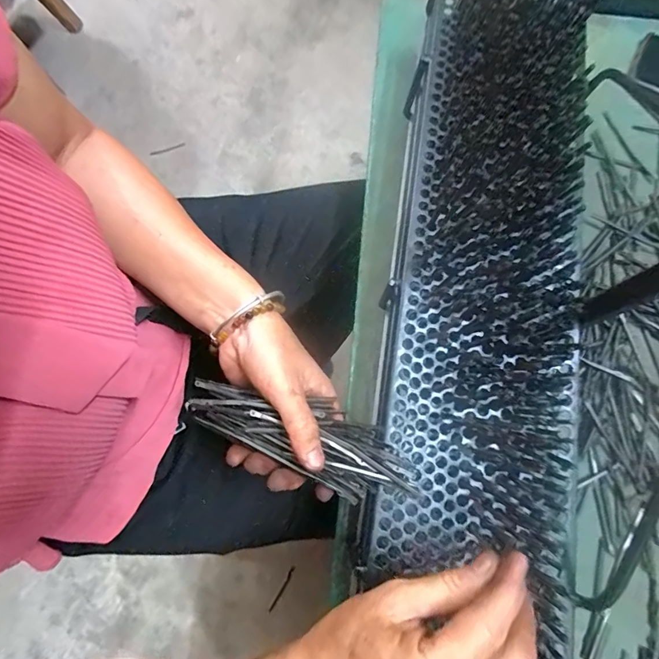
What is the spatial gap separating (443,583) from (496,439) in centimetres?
11.4

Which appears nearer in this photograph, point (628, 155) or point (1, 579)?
point (628, 155)

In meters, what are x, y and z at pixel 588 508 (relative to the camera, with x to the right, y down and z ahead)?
(0.233, 0.161, 0.373)

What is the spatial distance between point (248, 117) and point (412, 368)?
44.75 inches

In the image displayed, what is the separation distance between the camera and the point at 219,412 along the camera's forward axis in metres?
0.295

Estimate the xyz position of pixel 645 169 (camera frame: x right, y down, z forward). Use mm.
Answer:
(347, -175, 456)

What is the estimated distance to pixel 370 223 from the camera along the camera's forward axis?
43.3 centimetres

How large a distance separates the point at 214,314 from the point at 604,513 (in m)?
0.383

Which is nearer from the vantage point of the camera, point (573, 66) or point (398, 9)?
point (573, 66)

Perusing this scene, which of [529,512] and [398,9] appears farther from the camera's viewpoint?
[398,9]

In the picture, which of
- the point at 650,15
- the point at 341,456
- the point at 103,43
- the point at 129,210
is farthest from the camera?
the point at 103,43

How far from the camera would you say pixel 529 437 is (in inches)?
11.88

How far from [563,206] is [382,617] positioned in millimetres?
309

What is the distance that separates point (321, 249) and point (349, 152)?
0.761 metres

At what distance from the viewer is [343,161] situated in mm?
1169

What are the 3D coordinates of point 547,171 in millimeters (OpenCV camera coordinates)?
(169, -123, 323)

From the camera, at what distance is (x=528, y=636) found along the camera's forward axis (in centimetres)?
20.1

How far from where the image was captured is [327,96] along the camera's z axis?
3.868 ft

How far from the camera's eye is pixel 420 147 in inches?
14.07

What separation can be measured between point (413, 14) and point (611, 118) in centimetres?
25.7

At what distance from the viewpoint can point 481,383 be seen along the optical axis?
0.313 metres

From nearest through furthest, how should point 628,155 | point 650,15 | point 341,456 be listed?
point 341,456 → point 628,155 → point 650,15

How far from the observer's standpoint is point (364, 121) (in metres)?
1.128
